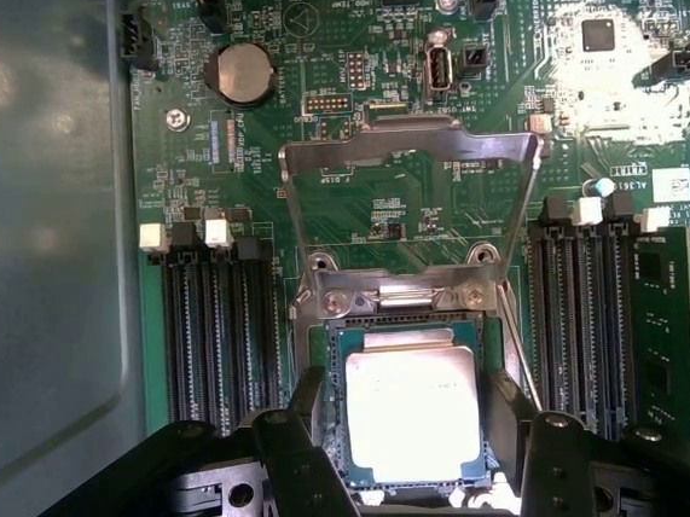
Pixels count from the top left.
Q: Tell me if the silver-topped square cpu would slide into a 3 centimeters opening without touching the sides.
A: no
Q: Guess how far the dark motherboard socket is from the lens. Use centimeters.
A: 15.9 centimeters
